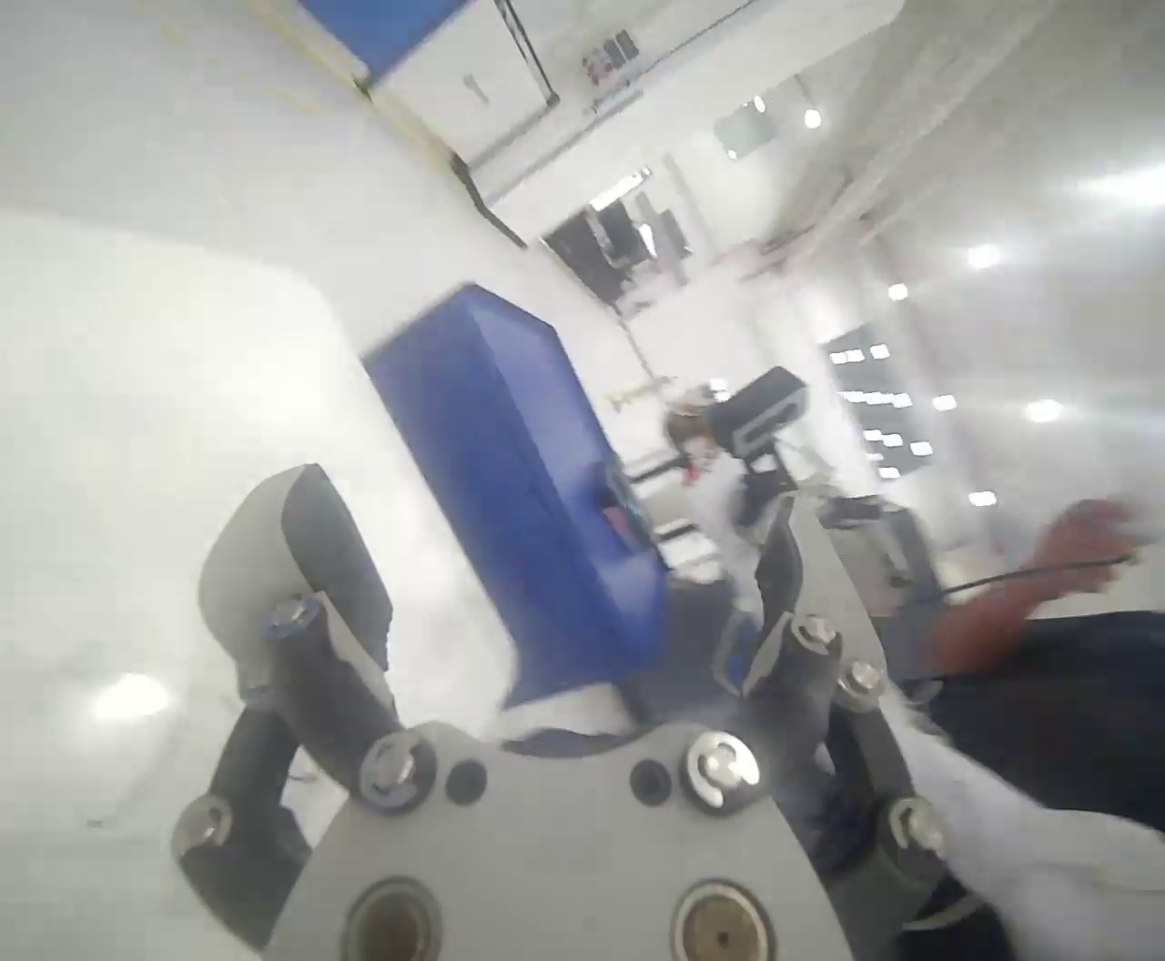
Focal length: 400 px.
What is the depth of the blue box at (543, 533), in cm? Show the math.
True span ≈ 63.6 cm
Edges: (446, 298), (606, 683)
Span in the image = √((606 − 446)² + (683 − 298)²) = 417 px
Depth = focal length × true span ÷ span in the image = 400 × 63.6 ÷ 417 = 61.0 cm
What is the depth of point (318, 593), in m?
0.081
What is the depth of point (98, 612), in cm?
25.7
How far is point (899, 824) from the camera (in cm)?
6.8
